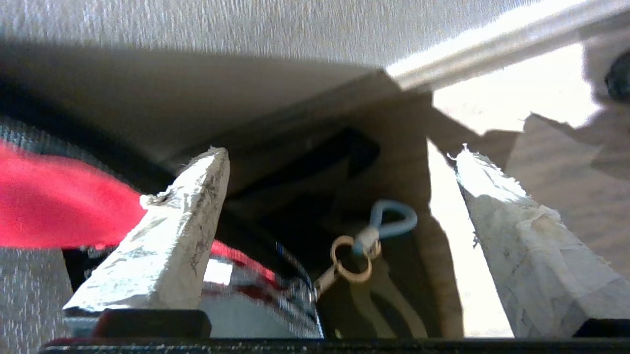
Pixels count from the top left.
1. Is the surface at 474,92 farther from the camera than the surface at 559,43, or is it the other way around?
The surface at 474,92.
